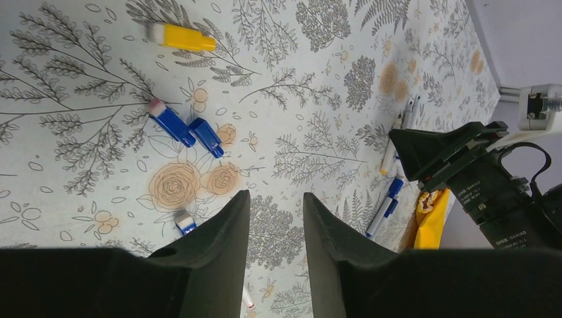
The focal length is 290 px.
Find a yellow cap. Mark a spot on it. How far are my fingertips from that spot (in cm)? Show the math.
Where the fingertips would meet: pixel (278, 198), depth ~ 14.9 cm
Yellow cap: pixel (180, 37), depth ~ 17.7 cm
Ahead = object depth - fingertip depth = 17.7 - 14.9 = 2.8 cm
Right of the fingertips ~ -6.2 cm
Down from the fingertips ~ -9.7 cm
Straight-line distance = sqrt(ahead**2 + right**2 + down**2) = sqrt(2.8**2 + (-6.2)**2 + (-9.7)**2) = 11.8 cm
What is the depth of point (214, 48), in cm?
19.6
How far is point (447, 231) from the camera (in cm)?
76.4
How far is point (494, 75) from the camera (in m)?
0.633
